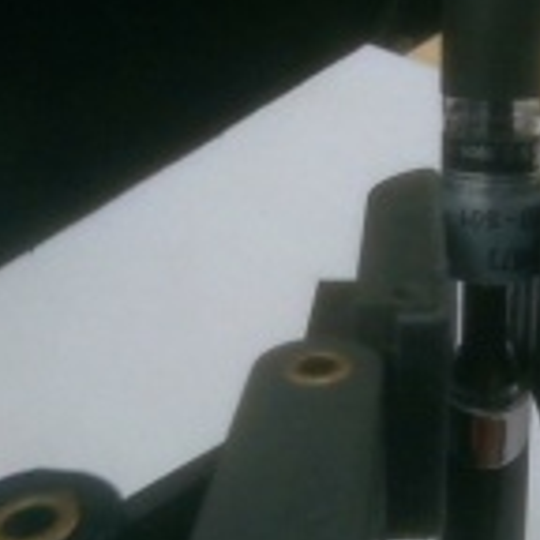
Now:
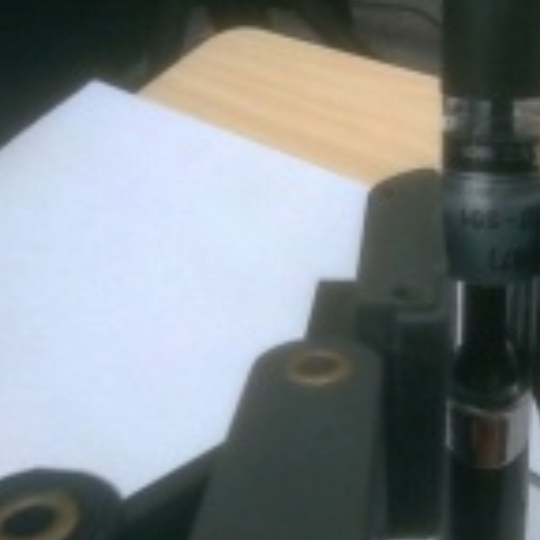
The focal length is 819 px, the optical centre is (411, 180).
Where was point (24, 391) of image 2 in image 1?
[326, 242]
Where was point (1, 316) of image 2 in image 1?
[305, 195]
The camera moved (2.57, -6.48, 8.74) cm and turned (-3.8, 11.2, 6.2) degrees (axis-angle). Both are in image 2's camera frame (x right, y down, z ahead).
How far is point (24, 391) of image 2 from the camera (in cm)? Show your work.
In image 1: (326, 242)
Lens distortion: small
Corrected for the turn = (326, 242) rotated by (3.8, -11.2, -6.2) degrees = (164, 207)
Parallax in y = 207 - 391 = -184 px
Pixels from centre = 207 - 180 = 27 px
Depth = (focal length * move down - pixels from centre * move ahead) / parallax = (819 * (-6.48) - 27 * 8.74) / (-184) = (-5307.12 - 235.98) / (-184) = -5543.1 / (-184) = 30.1 cm
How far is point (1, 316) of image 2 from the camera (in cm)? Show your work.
In image 1: (305, 195)
Lens distortion: small
Corrected for the turn = (305, 195) rotated by (3.8, -11.2, -6.2) degrees = (135, 161)
Parallax in y = 161 - 316 = -155 px
Pixels from centre = 161 - 180 = -19 px
Depth = (focal length * move down - pixels from centre * move ahead) / parallax = (819 * (-6.48) - (-19) * 8.74) / (-155) = (-5307.12 - (-166.06)) / (-155) = -5141.06 / (-155) = 33.2 cm
